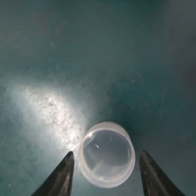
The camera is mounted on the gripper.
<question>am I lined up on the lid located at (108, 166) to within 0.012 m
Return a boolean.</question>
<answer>false</answer>
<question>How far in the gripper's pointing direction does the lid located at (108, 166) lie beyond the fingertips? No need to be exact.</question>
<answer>1 cm</answer>
